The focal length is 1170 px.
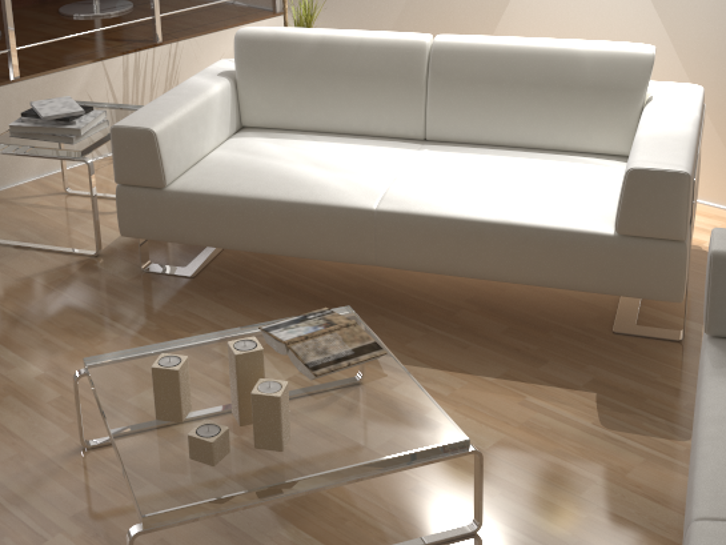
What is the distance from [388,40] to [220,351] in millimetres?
1477

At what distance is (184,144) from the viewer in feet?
12.4

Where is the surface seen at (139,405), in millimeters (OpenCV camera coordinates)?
(-525, 310, 2761)

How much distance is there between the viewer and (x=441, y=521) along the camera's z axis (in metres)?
2.78

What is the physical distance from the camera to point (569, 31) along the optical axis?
463 centimetres

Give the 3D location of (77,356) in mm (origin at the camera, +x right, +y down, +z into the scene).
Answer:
(-853, 251, 3493)

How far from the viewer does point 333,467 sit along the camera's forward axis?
2537 millimetres

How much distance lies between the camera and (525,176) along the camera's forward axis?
12.0 ft

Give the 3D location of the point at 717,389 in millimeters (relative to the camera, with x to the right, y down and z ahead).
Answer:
(734, 237, 2548)

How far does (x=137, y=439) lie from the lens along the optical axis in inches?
104

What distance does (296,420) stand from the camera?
270 centimetres

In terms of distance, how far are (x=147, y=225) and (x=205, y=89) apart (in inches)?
22.0

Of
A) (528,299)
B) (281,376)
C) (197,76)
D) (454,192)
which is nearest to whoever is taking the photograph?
(281,376)

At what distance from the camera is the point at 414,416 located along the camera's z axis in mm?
2713

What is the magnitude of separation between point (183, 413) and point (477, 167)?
1463mm

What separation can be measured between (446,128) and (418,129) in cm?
10

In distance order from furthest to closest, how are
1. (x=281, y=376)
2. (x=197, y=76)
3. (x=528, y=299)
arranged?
(x=197, y=76) > (x=528, y=299) > (x=281, y=376)

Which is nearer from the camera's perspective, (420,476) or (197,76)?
(420,476)

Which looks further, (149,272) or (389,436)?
(149,272)

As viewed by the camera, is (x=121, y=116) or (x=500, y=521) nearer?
(x=500, y=521)

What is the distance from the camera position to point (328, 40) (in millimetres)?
4042

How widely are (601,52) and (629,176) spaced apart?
2.37 feet

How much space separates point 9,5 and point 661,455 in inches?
121
